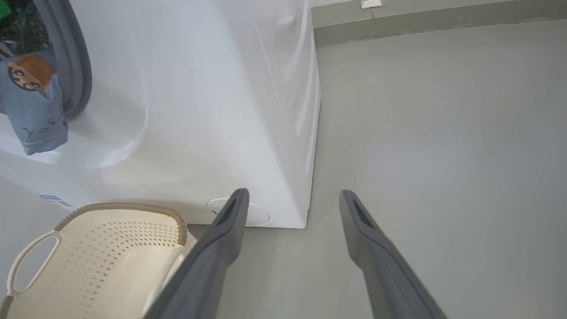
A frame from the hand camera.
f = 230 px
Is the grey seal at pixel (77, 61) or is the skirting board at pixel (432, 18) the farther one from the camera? The skirting board is the more distant one.
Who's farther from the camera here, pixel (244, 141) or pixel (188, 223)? Pixel (188, 223) lies farther out.
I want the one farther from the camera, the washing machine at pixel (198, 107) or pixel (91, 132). The farther one is pixel (91, 132).
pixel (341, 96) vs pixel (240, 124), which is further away It would be pixel (341, 96).
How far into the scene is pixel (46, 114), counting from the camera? Maybe 238 mm.
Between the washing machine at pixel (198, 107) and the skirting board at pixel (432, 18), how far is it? Around 846 mm, point to point.
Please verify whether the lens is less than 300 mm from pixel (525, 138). No.
